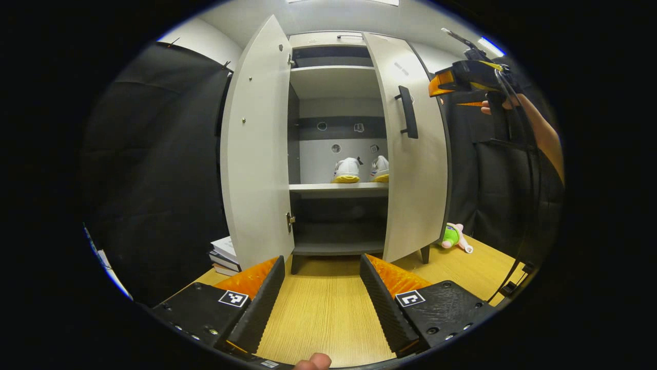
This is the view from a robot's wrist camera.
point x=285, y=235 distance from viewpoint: 15.4 in.
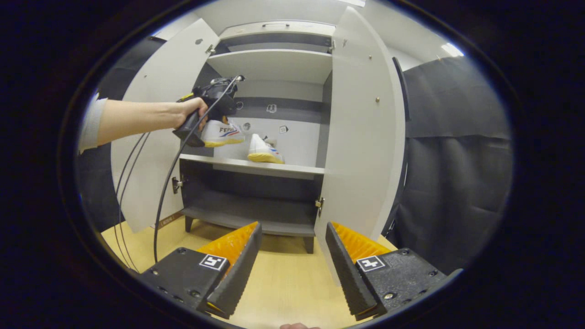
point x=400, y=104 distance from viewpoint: 4.3 in.
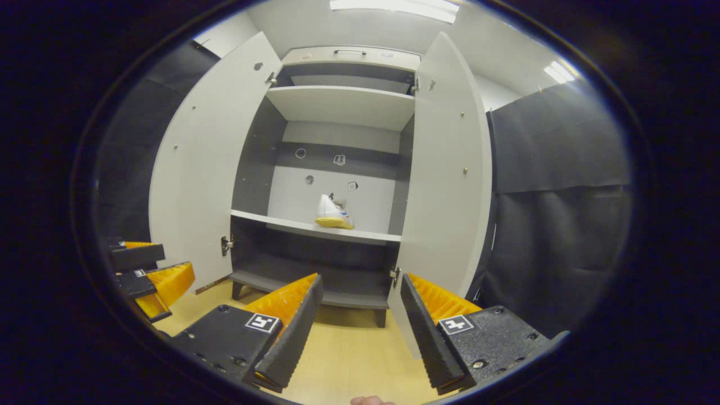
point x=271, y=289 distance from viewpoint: 14.3 in.
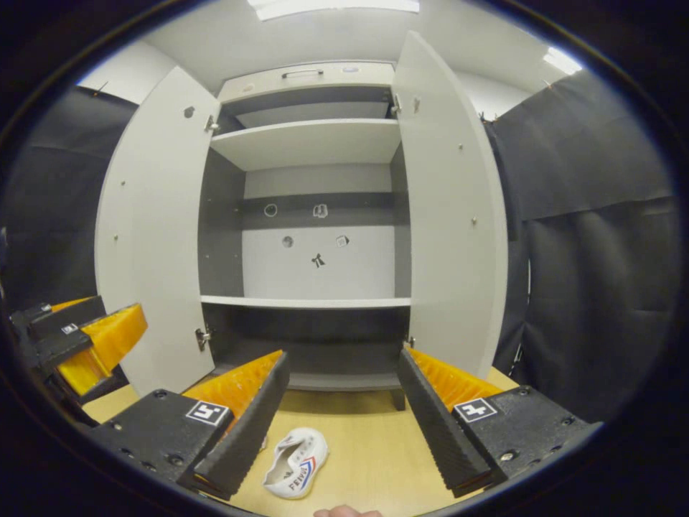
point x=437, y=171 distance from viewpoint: 10.8 in.
